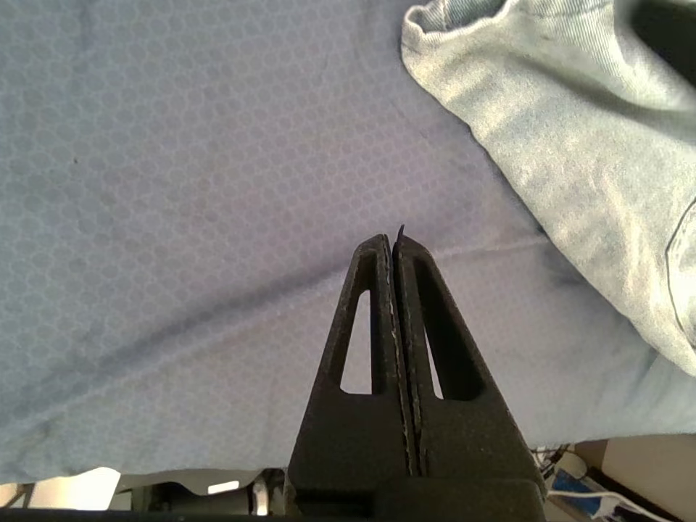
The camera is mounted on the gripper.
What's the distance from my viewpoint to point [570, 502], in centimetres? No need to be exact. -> 139
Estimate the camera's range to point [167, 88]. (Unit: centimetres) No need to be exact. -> 20
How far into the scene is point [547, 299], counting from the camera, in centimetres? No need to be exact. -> 37
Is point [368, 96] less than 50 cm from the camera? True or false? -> True
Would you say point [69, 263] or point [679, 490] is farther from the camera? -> point [679, 490]
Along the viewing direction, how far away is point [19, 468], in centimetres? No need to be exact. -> 24
